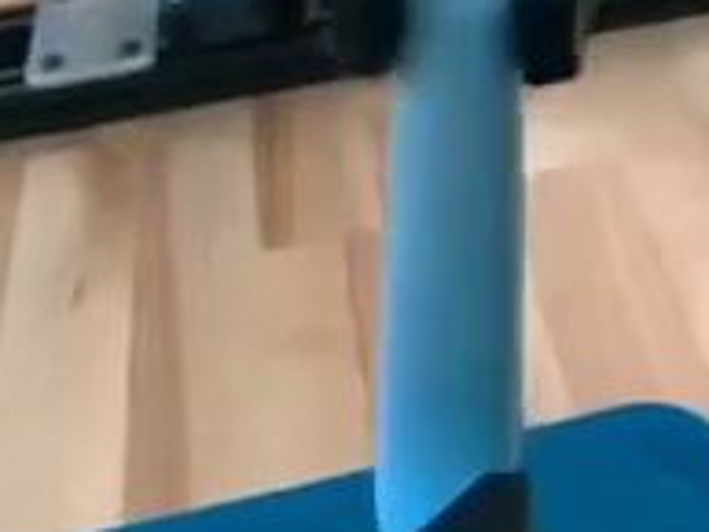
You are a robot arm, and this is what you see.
| extra camera distance point 130,225 compared to point 78,420 (centimetres) | 6.8 |
| extra camera distance point 67,67 compared to point 196,379 (centimetres) | 10.8 |
| point 75,159 z-depth (centimetres) | 47.8 |
| straight-line distance point 659,111 to point 196,379 (centimetres) | 19.6 |
| range point 677,137 to point 67,67 (centimetres) | 23.7 |
| lens-to-point 659,111 distance (centimetres) | 43.8 |
